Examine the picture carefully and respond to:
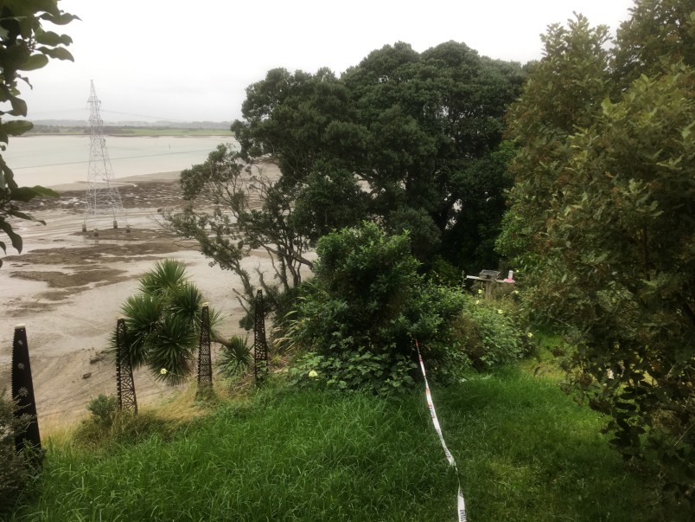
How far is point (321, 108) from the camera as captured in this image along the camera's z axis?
508 inches

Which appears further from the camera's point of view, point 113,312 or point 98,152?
point 98,152

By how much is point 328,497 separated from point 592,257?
192 centimetres

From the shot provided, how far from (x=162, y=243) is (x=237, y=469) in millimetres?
22568

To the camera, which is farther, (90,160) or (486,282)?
(90,160)

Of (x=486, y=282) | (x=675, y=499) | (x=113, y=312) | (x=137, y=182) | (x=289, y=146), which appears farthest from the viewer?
(x=137, y=182)

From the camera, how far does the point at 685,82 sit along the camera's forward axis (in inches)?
104

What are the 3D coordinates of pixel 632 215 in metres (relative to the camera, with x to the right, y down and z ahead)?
(1.19, -0.19, 2.08)

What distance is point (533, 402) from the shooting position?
15.1ft

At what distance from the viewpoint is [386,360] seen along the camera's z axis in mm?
4391

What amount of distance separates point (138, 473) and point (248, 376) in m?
2.23

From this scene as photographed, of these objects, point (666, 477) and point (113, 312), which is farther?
point (113, 312)

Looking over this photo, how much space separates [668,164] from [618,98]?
1823 mm

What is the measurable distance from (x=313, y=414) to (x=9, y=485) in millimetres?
1916

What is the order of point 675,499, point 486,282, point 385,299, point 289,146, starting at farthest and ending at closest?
point 289,146 > point 486,282 > point 385,299 > point 675,499

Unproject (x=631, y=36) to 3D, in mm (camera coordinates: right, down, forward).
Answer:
(2054, -1619, 3584)

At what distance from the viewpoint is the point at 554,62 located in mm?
3666

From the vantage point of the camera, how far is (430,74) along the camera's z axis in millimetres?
15484

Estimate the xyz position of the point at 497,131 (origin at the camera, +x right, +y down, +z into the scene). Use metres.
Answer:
(4.66, -4.02, 15.38)

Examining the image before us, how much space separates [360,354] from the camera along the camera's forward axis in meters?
4.50

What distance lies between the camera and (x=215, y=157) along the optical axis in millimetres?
13508

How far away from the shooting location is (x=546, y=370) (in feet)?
20.2

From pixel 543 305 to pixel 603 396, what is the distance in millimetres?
531
